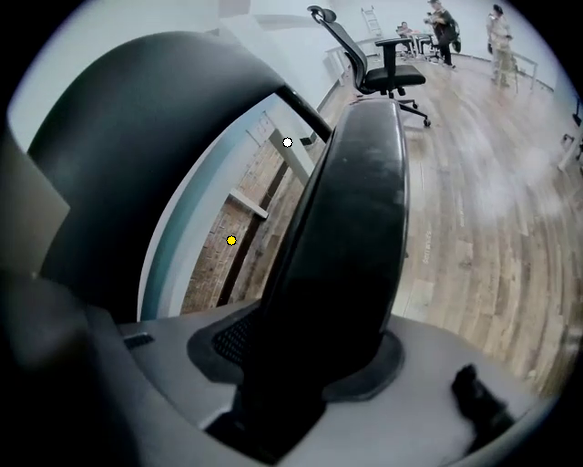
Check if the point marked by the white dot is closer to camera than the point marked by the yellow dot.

Yes

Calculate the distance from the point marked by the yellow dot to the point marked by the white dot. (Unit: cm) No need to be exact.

97 centimeters

